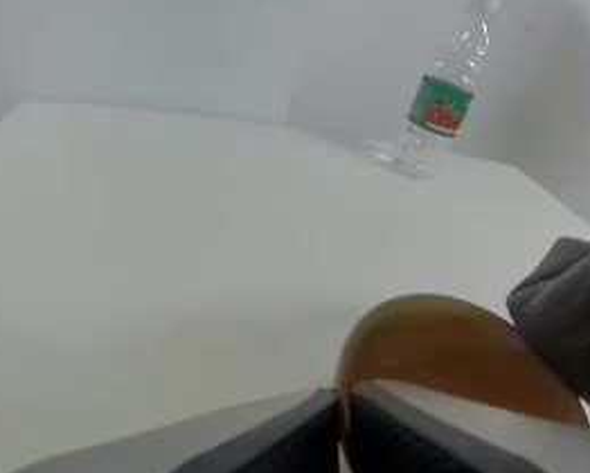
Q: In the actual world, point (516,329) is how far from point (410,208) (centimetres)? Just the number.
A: 20.7
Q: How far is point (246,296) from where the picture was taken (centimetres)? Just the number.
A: 19.6
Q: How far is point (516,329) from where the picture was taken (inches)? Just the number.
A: 5.5
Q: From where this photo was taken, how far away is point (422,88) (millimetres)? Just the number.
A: 342
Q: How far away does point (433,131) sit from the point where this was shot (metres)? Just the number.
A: 0.345
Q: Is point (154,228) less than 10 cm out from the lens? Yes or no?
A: No.
